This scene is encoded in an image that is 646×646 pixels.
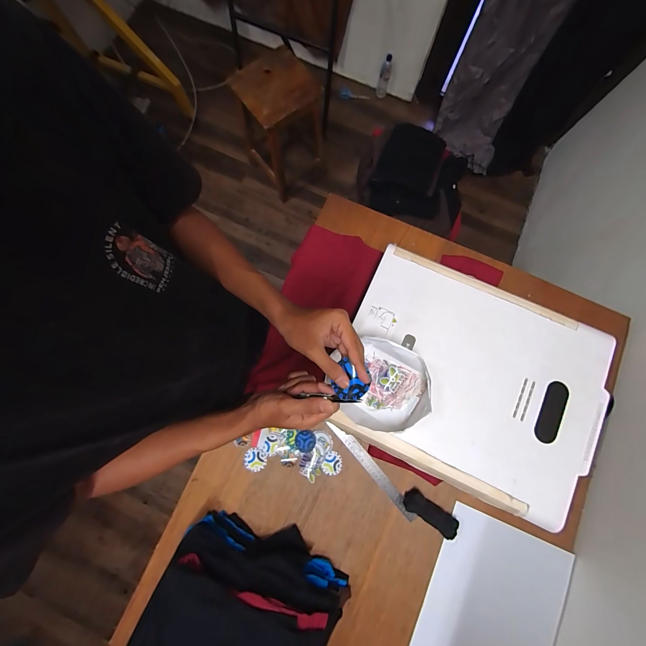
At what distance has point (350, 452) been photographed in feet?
2.284

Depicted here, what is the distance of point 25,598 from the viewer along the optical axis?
1347mm

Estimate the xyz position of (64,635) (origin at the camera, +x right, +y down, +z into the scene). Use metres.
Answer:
(-1.211, 1.465, 1.313)

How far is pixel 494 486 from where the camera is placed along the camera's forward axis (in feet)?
1.712

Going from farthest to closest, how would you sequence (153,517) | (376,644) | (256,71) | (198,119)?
1. (198,119)
2. (153,517)
3. (256,71)
4. (376,644)

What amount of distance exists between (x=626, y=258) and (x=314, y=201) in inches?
66.52

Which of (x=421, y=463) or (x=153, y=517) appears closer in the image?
(x=421, y=463)

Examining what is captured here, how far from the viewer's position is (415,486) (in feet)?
2.236

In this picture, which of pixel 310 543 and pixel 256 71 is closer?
pixel 310 543

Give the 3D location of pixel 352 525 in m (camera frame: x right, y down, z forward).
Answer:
(0.072, 0.485, 0.670)

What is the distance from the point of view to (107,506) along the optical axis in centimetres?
141.1

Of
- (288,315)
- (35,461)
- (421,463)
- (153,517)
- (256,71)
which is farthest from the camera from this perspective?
(153,517)

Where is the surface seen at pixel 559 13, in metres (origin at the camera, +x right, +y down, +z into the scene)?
(1.068, -1.396, 1.261)

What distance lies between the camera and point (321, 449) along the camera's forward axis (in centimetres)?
69.4

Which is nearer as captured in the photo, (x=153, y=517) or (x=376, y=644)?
(x=376, y=644)

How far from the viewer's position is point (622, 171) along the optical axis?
1428 millimetres

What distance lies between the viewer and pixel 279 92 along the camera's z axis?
118.3 cm

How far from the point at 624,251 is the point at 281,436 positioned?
1.943 m

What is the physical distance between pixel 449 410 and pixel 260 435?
448 millimetres

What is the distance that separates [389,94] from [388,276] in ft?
6.319

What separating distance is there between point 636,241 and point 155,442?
2158mm

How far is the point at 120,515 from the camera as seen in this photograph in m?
1.402

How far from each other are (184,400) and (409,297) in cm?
45.7
